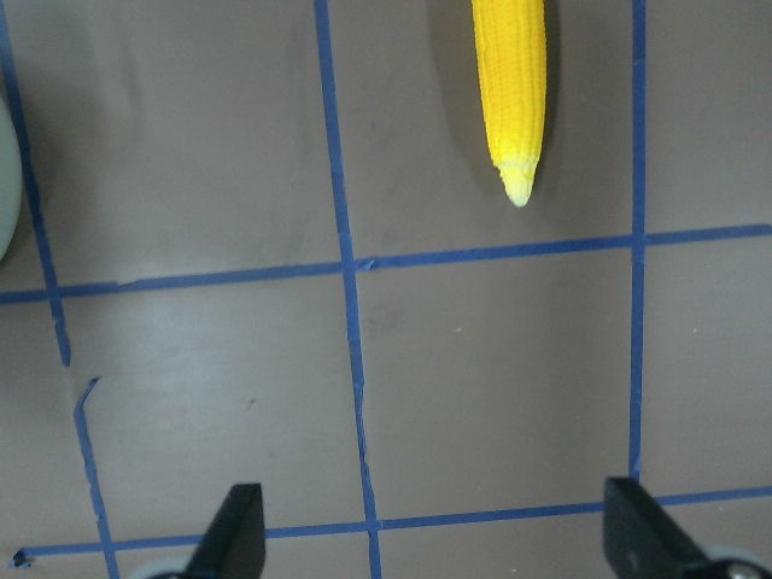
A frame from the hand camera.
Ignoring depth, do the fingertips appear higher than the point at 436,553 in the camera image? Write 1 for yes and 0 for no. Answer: 1.
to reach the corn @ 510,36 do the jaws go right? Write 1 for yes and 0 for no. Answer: 1
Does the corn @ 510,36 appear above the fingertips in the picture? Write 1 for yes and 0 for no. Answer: 1.
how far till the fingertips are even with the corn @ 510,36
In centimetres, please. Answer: About 24.5 cm.
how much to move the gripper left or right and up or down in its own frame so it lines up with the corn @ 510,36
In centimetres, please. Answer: 6.9 cm to the right, 20.8 cm up.
